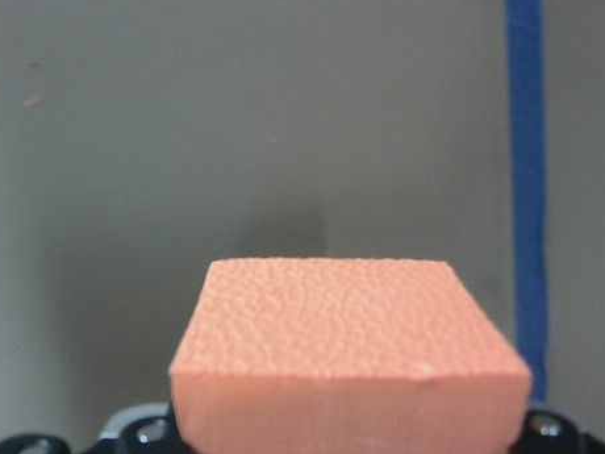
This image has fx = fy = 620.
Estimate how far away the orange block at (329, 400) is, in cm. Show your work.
Actual span ≈ 5.7 cm
Endpoints: (174, 400), (525, 400)
Span in the image = 525 - 174 = 351 px
Depth = focal length · actual span / span in the image = 620 · 5.7 / 351 = 10.1 cm
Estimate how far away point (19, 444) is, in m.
0.105
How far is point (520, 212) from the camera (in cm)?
16.7
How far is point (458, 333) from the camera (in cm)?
11.2
